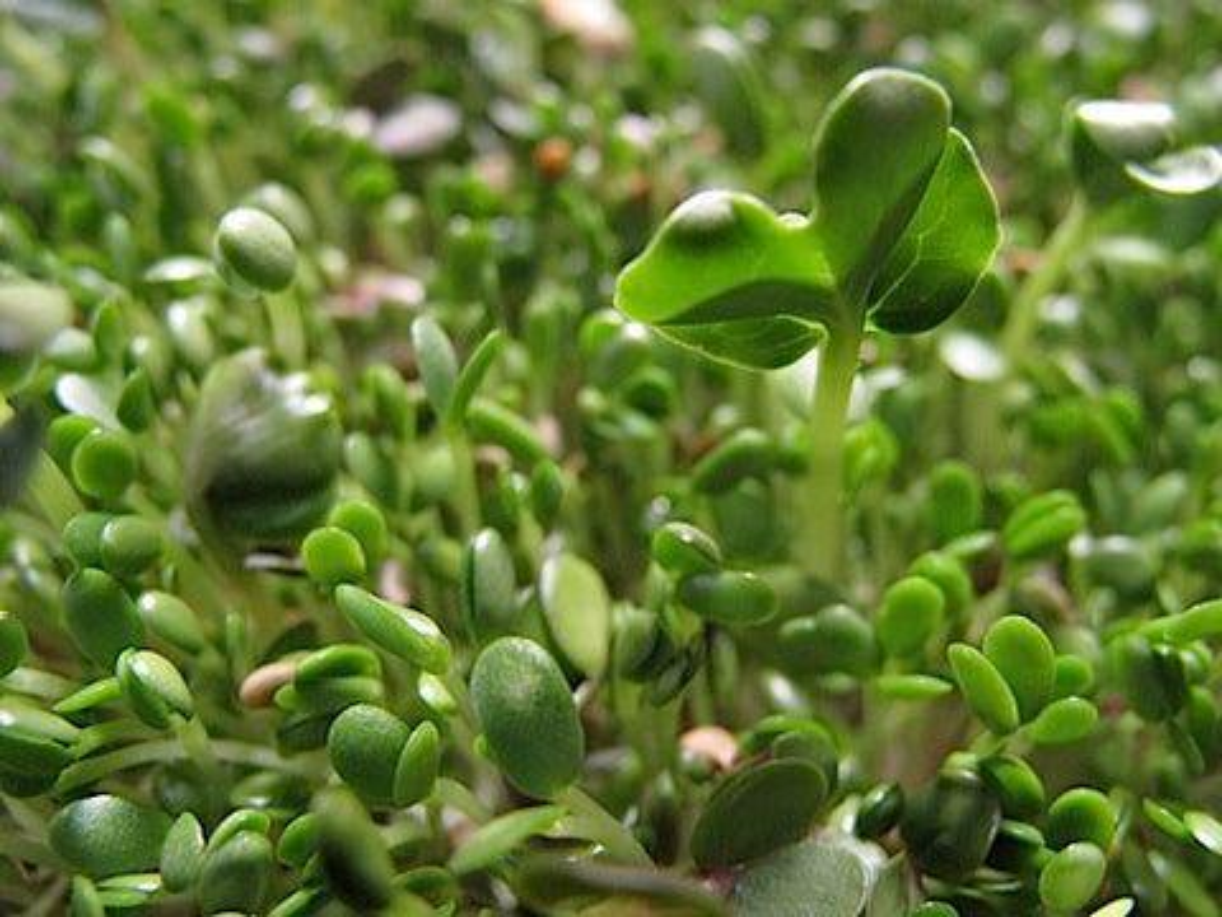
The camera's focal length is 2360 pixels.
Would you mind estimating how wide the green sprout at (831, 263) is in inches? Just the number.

0.5

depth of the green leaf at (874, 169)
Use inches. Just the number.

3.7

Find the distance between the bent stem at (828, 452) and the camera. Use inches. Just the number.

4.3

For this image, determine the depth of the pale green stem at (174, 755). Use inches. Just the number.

4.1

